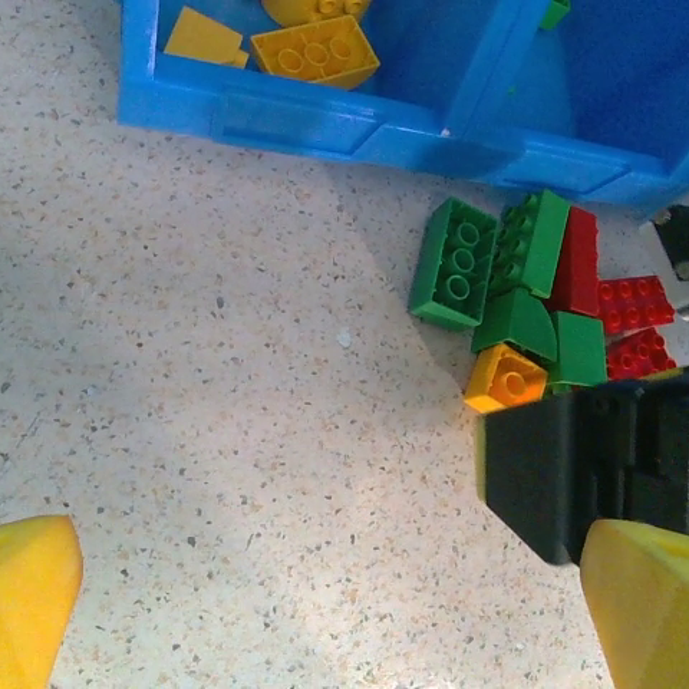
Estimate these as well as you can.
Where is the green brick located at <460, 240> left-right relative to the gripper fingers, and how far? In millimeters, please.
It's 67 mm right.
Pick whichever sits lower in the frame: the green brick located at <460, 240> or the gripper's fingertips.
In the frame, the gripper's fingertips appear lower than the green brick located at <460, 240>.
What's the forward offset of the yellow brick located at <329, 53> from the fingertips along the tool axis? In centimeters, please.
Approximately 25.5 cm.
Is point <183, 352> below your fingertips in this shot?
No.
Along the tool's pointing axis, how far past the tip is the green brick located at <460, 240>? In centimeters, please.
Something like 21.9 cm.
